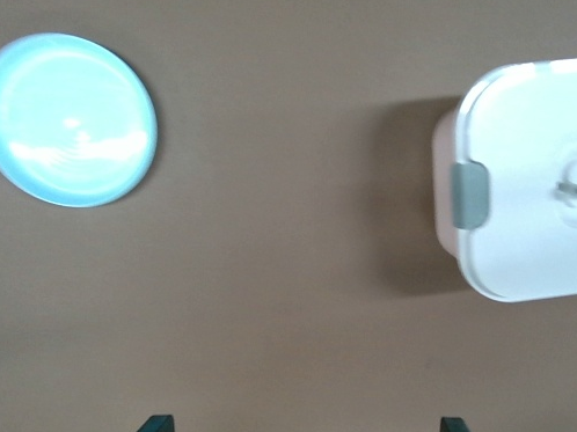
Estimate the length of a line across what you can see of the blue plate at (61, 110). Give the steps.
Physical size ≈ 18.5 cm
Opposite edges: (7, 178), (123, 62)
Size in the image = √((123 - 7)² + (178 - 62)²) = 164 px
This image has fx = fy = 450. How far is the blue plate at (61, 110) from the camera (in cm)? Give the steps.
Depth = focal length · physical size / size in the image = 450 · 18.5 / 164 = 50.8 cm
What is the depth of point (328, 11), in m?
0.529
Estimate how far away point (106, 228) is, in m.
0.548
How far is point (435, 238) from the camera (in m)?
0.612
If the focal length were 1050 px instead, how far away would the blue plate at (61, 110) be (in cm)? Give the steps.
Depth = focal length · physical size / size in the image = 1050 · 18.5 / 164 = 118.4 cm
